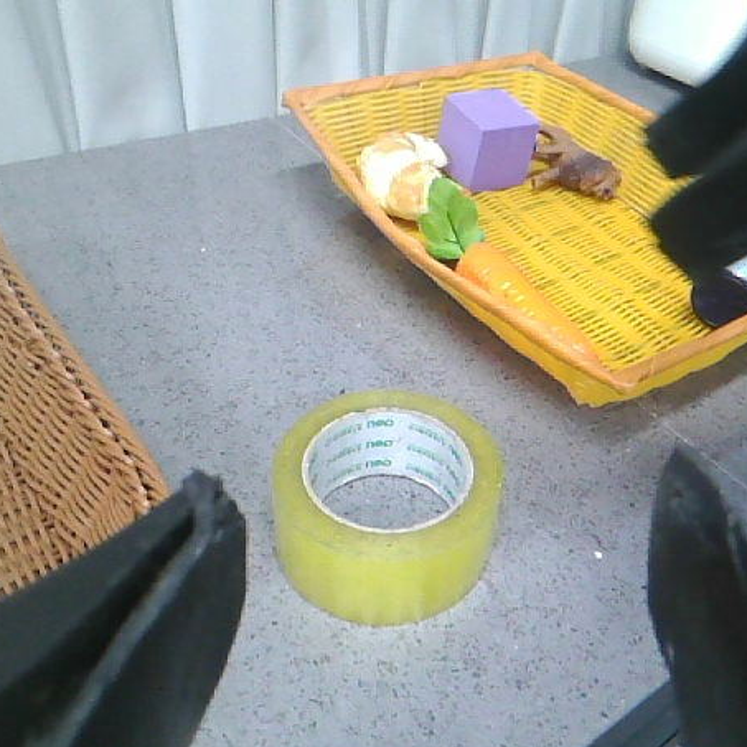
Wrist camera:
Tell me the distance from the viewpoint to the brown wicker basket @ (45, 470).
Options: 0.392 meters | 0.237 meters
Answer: 0.392 meters
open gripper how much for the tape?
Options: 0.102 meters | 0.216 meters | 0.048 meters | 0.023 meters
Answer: 0.102 meters
